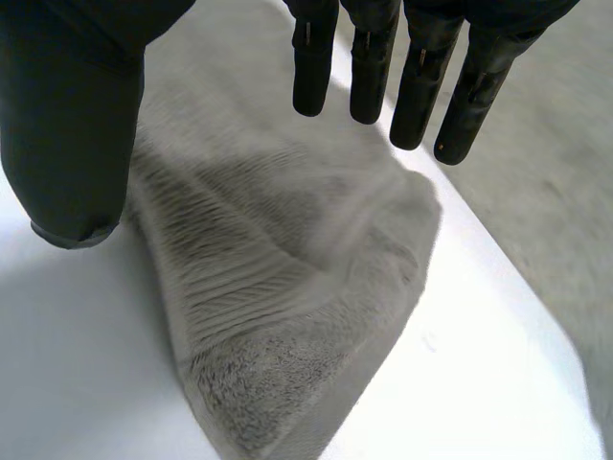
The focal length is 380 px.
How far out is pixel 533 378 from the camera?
382 millimetres

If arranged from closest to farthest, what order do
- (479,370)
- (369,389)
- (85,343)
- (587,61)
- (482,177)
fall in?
1. (85,343)
2. (369,389)
3. (479,370)
4. (587,61)
5. (482,177)

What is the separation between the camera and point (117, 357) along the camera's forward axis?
0.14 m

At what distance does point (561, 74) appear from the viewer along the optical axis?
50.5cm

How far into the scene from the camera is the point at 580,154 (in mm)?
516

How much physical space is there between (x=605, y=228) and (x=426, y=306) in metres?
0.39

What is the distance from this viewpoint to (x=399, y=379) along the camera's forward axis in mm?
236

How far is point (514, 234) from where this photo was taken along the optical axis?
0.58 m

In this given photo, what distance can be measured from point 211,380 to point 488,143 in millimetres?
559

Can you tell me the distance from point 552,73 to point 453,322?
0.40 m

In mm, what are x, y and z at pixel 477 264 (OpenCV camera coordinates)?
(215, 46, 464)

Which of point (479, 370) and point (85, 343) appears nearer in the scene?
point (85, 343)

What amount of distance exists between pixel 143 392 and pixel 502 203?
0.59 m

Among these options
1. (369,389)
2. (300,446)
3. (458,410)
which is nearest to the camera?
(300,446)

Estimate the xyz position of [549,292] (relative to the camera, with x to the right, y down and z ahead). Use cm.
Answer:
(38.1, 10.2, 57.9)

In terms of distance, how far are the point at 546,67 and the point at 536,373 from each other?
0.40 metres

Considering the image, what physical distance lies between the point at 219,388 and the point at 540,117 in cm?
57.2

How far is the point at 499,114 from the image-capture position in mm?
555

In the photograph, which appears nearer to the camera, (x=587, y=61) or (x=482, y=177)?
(x=587, y=61)

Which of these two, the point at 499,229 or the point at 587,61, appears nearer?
the point at 587,61

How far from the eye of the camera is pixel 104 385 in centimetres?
12.9

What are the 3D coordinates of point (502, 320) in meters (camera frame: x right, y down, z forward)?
(0.218, 0.103, 0.411)

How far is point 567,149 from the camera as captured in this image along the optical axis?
52.3 centimetres
